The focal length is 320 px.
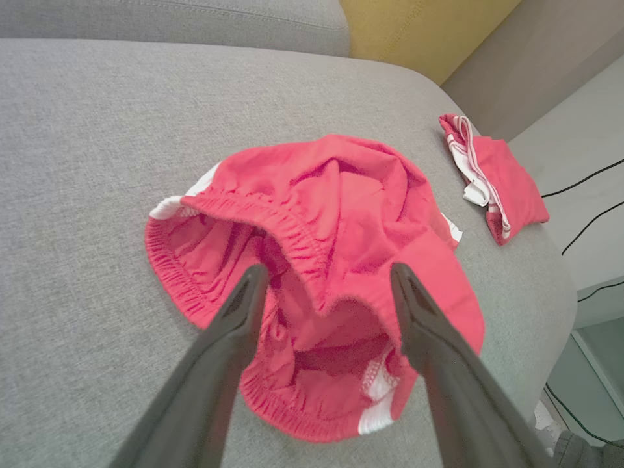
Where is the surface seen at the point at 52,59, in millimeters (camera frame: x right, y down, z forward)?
(-201, -136, 250)

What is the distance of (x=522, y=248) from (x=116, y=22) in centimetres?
59.8

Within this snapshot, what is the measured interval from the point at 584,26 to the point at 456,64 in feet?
0.850

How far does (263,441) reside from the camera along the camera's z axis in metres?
0.178

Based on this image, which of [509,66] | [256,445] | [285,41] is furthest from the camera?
[509,66]

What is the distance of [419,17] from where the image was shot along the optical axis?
62.6 cm

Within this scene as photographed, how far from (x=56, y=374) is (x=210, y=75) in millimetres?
278

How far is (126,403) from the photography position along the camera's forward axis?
0.158 meters

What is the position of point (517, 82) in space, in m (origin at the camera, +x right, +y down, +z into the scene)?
(0.470, -0.346, 0.700)

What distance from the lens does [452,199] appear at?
15.37 inches

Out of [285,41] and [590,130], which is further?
[590,130]

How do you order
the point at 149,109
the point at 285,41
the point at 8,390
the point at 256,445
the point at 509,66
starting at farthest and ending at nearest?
the point at 509,66
the point at 285,41
the point at 149,109
the point at 256,445
the point at 8,390

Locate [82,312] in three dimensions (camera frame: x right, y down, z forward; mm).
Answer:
(-122, 42, 169)

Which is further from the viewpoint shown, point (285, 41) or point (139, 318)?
point (285, 41)

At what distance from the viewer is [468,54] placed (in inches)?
29.67

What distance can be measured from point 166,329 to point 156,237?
53 mm

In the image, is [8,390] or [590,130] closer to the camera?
[8,390]

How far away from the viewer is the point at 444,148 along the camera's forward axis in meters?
0.450

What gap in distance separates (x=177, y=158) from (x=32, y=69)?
0.124 metres

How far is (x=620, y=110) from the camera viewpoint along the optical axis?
68.6cm

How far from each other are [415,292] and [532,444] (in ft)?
0.144

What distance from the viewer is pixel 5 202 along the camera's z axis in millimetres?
181

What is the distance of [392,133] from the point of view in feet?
1.361
